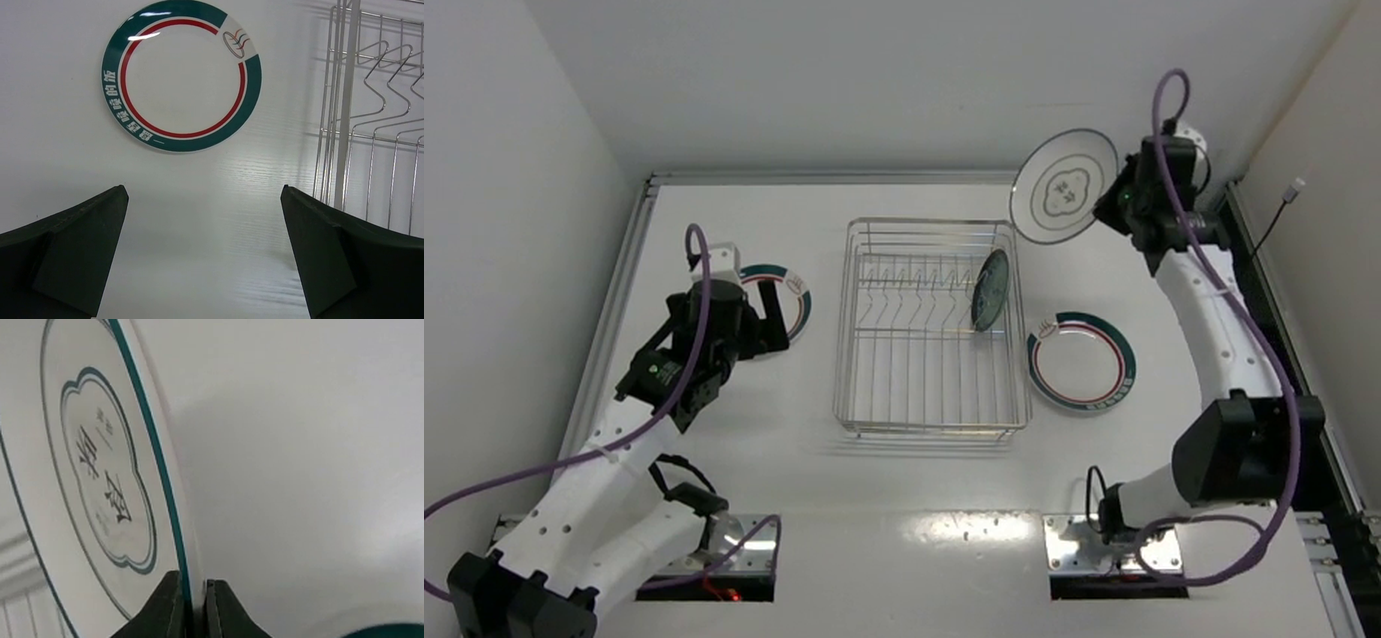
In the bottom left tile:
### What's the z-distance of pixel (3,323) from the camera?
Estimated at 21.4 cm.

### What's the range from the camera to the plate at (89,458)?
Depth: 21.1 cm.

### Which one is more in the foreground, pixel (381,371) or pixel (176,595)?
Pixel (176,595) is closest.

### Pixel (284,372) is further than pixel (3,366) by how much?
My estimate is 20.9 cm.

